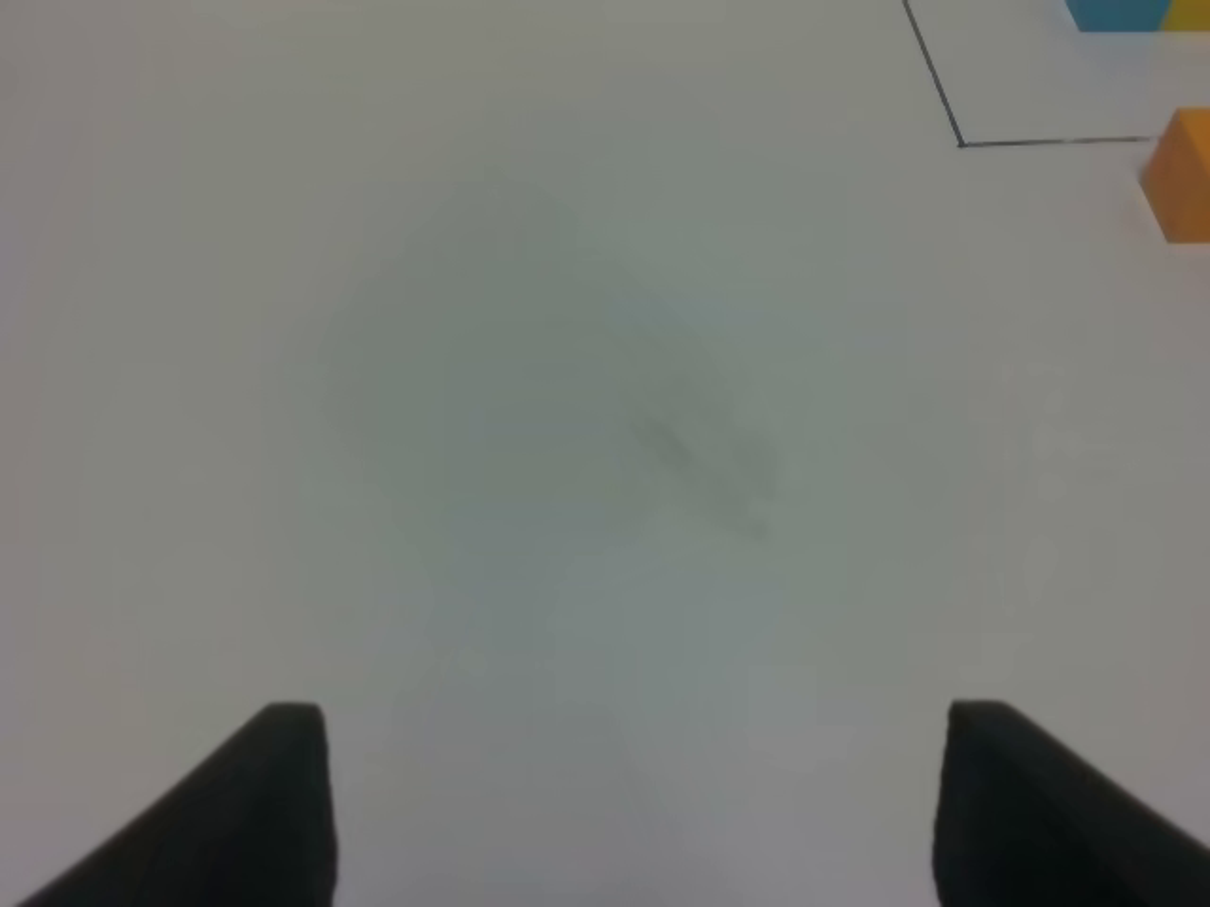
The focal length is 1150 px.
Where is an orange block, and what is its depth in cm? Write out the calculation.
Location: (1178, 171)
Edge pixels: (1175, 112), (1175, 240)
Size in the image = 240 - 112 = 128 px
Actual size: about 5.4 cm
Depth = focal length * actual size / size in the image = 1150 * 5.4 / 128 = 48.5 cm
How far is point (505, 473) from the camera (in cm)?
42.0
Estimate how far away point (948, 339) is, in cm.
45.9
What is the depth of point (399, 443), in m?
0.427
